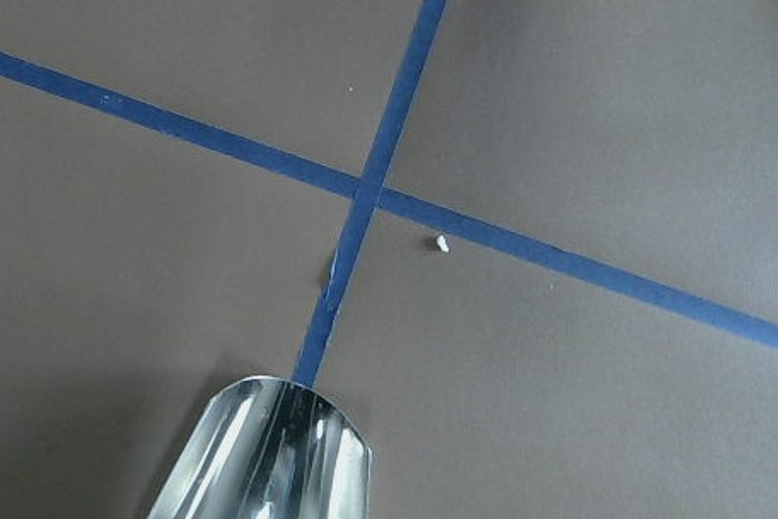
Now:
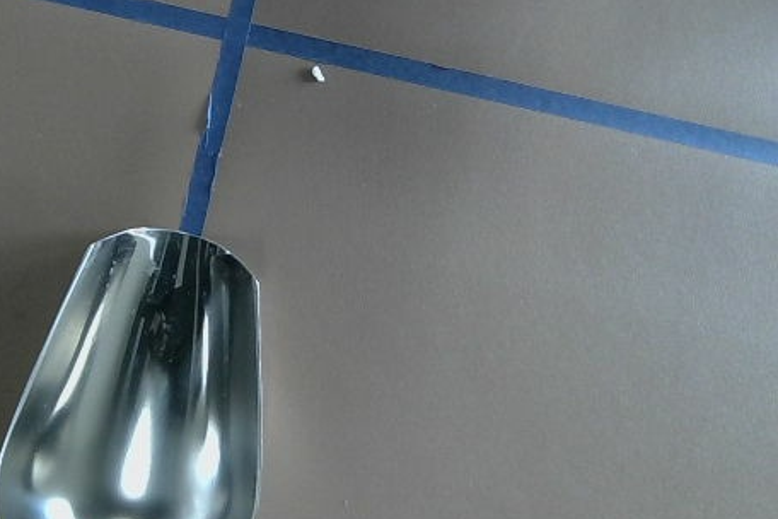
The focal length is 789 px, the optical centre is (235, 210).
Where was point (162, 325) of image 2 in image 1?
[273, 477]
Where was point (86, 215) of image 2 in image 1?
[203, 355]
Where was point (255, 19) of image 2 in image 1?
[387, 183]
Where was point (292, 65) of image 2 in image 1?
[418, 232]
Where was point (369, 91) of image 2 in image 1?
[490, 265]
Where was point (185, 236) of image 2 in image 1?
[298, 388]
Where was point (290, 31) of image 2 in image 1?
[420, 198]
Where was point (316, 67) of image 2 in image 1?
[441, 236]
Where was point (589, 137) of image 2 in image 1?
[697, 335]
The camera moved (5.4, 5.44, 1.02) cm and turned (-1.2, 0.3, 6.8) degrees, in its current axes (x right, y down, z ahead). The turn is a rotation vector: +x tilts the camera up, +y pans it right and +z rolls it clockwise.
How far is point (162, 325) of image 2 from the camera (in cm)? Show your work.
Same point in image 1: (273, 477)
Lens distortion: small
Corrected for the turn = (273, 477) rotated by (1.2, -0.3, -6.8) degrees = (299, 453)
Parallax in x = 299 - 162 = 137 px
Pixels from centre = 299 - 235 = 64 px
Depth = (focal length × move right - pixels from centre × move ahead) / parallax = (789 × 5.4 - 64 × 1.02) / 137 = (4260.6 - 65.28) / 137 = 4195.32 / 137 = 30.6 cm
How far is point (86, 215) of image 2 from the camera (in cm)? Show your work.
Same point in image 1: (203, 355)
Lens distortion: small
Corrected for the turn = (203, 355) rotated by (1.2, -0.3, -6.8) degrees = (215, 341)
Parallax in x = 215 - 86 = 129 px
Pixels from centre = 215 - 235 = -20 px
Depth = (focal length × move right - pixels from centre × move ahead) / parallax = (789 × 5.4 - (-20) × 1.02) / 129 = (4260.6 - (-20.4)) / 129 = 4281 / 129 = 33.2 cm
